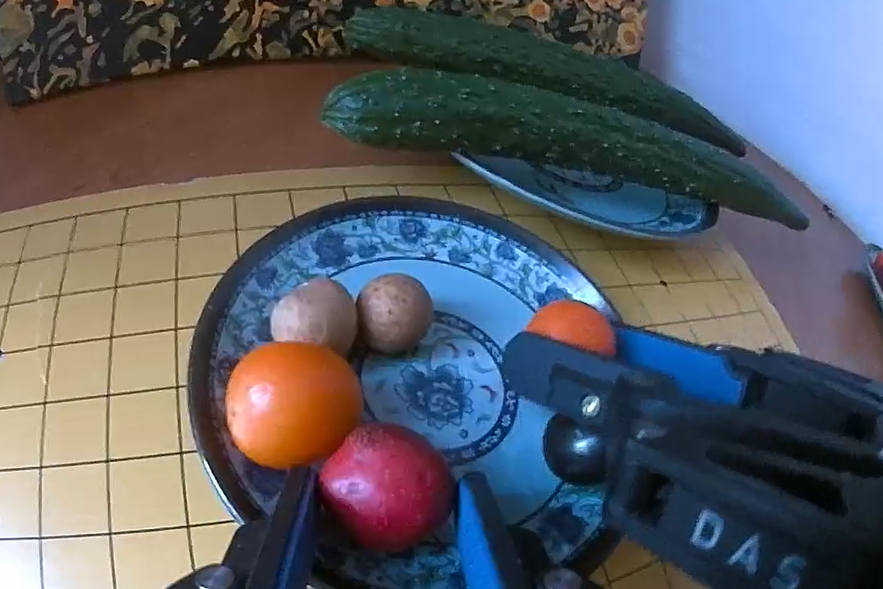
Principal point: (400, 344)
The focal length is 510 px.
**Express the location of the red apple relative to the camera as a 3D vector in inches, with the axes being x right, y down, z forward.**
0.0, 1.1, 4.3

